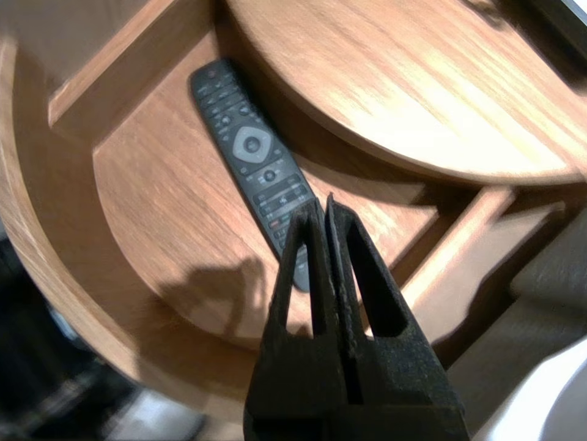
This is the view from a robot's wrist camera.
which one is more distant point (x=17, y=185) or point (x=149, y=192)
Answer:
Point (x=149, y=192)
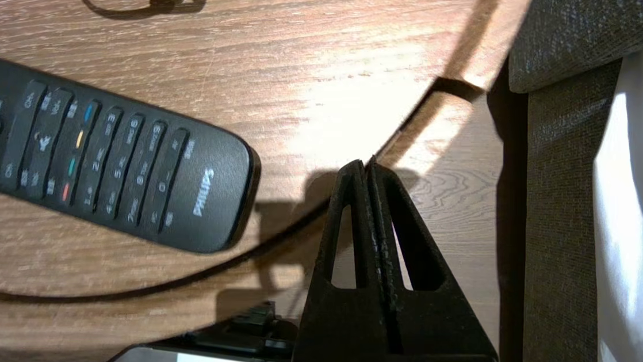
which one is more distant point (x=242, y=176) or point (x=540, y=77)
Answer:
Point (x=540, y=77)
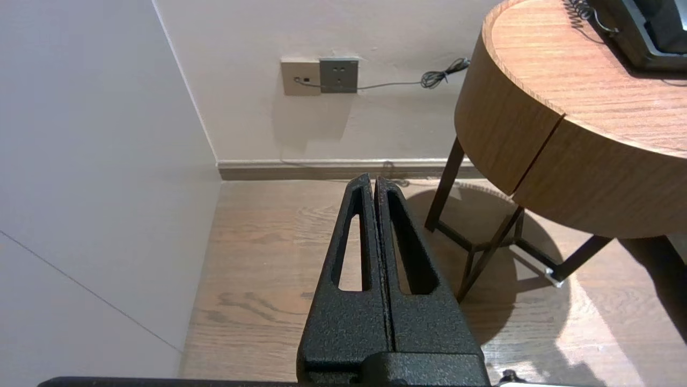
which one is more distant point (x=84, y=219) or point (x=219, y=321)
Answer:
Point (x=219, y=321)
